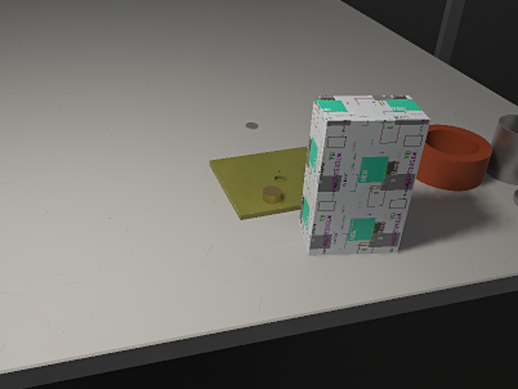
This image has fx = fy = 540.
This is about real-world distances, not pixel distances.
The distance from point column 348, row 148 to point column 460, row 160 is 25.9 cm.
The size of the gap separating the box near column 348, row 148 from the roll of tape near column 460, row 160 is 12.5 cm.
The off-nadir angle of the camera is 55 degrees.
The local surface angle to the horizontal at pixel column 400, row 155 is 90 degrees.
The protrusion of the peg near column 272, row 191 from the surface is 1.2 cm.
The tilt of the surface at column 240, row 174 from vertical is 90 degrees.
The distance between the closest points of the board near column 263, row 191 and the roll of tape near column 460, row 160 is 11.7 cm.
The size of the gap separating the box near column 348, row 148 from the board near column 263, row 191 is 2.8 cm.
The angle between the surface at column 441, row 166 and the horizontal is 90 degrees.
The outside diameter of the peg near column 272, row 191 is 2.5 cm.
